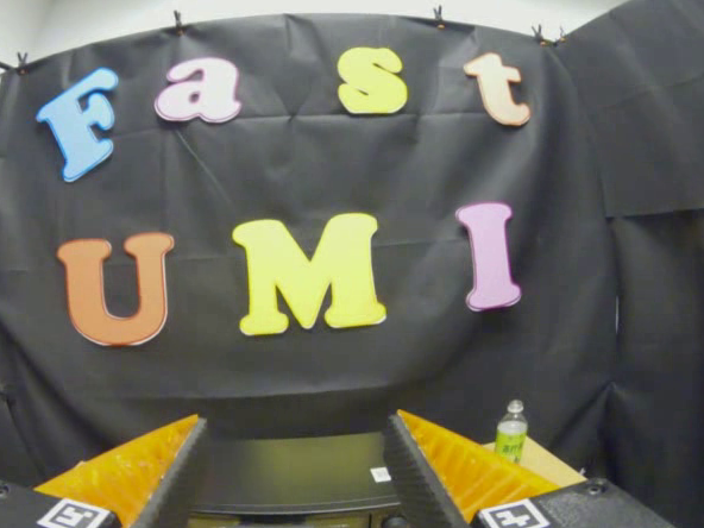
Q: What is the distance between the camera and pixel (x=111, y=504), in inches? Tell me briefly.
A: Pixel (x=111, y=504) sits 2.6 inches from the camera.
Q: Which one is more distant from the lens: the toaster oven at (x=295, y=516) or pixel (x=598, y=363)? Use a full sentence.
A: From the camera's viewpoint, the farther of the toaster oven at (x=295, y=516) and pixel (x=598, y=363) is pixel (x=598, y=363).
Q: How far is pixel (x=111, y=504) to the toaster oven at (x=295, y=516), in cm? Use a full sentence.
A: Taking depth into account, pixel (x=111, y=504) and the toaster oven at (x=295, y=516) are 42.6 centimeters apart.
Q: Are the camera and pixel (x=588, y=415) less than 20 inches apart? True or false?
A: false
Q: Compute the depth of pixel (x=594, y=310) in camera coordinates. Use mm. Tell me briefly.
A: Along the camera's viewing axis, pixel (x=594, y=310) is 957 millimeters out.
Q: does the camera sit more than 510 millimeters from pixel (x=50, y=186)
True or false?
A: true
